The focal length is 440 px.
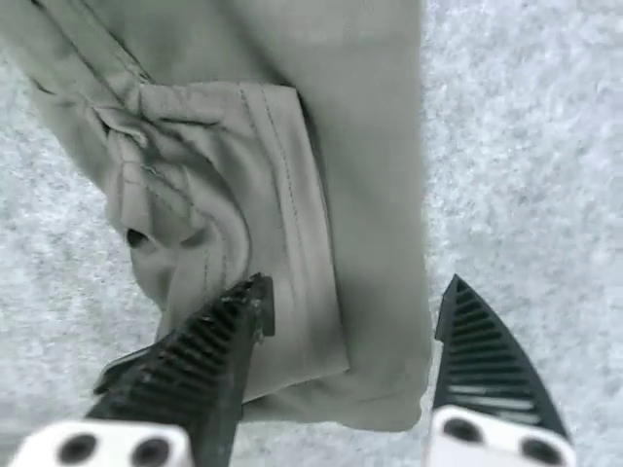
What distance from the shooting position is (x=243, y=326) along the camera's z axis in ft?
0.363

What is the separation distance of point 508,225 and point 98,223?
0.164 meters

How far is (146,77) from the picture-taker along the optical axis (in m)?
0.145

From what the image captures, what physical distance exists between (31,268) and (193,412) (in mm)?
143

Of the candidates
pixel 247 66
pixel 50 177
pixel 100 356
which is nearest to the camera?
pixel 247 66

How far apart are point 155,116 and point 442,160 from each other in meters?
0.103

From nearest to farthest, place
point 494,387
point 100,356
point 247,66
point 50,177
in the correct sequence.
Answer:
point 494,387 → point 247,66 → point 50,177 → point 100,356

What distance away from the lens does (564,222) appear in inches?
6.94

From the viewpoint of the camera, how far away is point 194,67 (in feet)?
0.470

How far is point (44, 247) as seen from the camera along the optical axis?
0.602 ft

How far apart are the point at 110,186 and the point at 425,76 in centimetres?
11.4

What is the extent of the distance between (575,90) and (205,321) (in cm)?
14.5

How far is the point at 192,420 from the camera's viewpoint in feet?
0.265

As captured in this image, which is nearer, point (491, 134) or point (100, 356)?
point (491, 134)

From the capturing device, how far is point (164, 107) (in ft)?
0.478

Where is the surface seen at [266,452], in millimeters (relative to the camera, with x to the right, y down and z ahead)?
(-21, 121, 239)

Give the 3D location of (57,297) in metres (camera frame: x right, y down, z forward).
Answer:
(-0.109, 0.030, 0.195)

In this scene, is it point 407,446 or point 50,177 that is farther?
point 407,446

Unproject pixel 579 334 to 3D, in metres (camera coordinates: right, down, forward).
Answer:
(0.125, 0.048, 0.202)

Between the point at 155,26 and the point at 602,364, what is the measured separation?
238 mm

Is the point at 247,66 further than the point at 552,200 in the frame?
No

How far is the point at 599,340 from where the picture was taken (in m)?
0.203

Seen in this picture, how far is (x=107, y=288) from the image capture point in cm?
19.2
